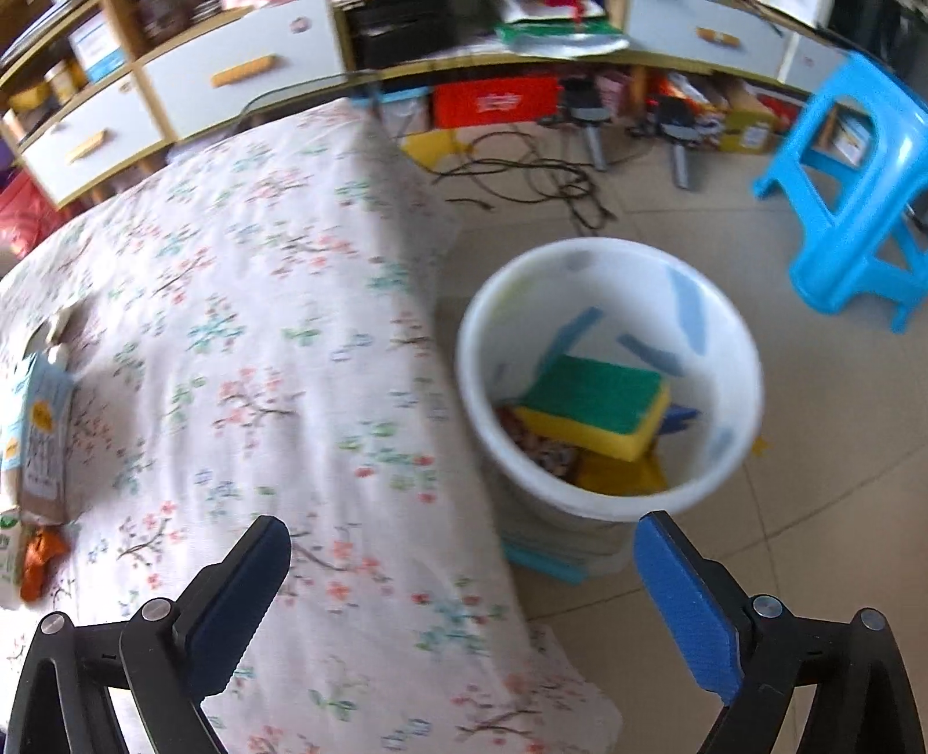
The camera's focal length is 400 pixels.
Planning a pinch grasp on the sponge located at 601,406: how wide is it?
6.1 centimeters
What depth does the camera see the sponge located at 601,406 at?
25.0 centimeters
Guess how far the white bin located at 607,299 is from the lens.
29.9 centimeters
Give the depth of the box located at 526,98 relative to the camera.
70.9 centimeters
